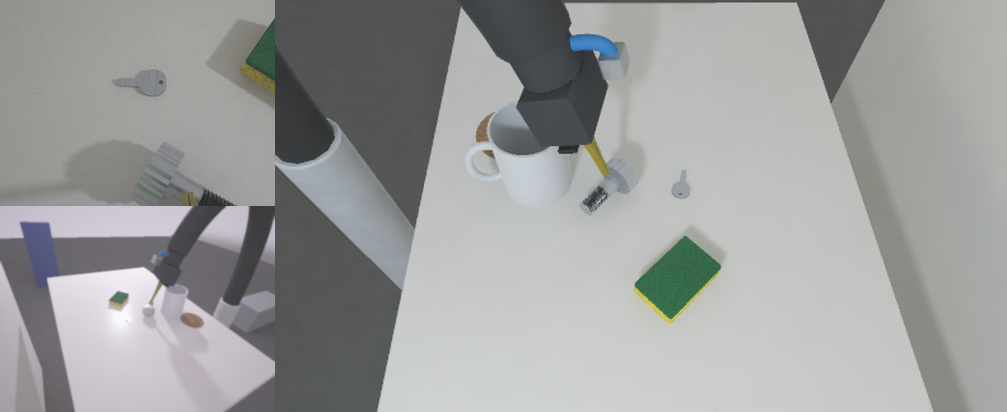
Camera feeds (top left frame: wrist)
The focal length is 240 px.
Please tell me if, in the camera image, the end effector must shift up or down to be aimed at the key at (147, 82).
up
How much must you move, and which ways, to put your fingers on the bolt at (179, 183)? Report lengths in cm. Just the number. Count right and down and forward as positive.
[-0.4, -0.2, 1.9]
How far sideways must you move the gripper to be aligned with the key at (147, 82)? Report lengths in cm. Just the number. Count right as positive.
-3.2
Please estimate how far the key at (147, 82) lies ahead of the gripper tips along its pointing axis. Report lengths in cm. Just the number.
7.3
